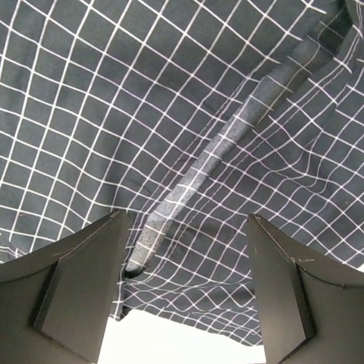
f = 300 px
Tell me: the surface at column 92, row 38 or the surface at column 179, row 152, which is nearer the camera?
Answer: the surface at column 92, row 38
What's the camera's distance to the grey hem strip at column 220, row 151? I need it in mm.
Answer: 221 millimetres
The fabric at column 183, row 113 — depth? I need it in mm.
Answer: 205 millimetres
So is the surface at column 34, row 328 further from the camera than 48 millimetres, would you say?
Answer: yes
From the camera's point of view, is the surface at column 126, row 280 more than 200 millimetres away?
Answer: yes
Of the surface at column 335, row 121 and the surface at column 111, row 46, which one is farther from the camera?
Answer: the surface at column 335, row 121
How far apart are the grey hem strip at column 220, row 151 and the fabric at column 183, row 113 in real space, point to point? I need it in mm.
Answer: 40 millimetres
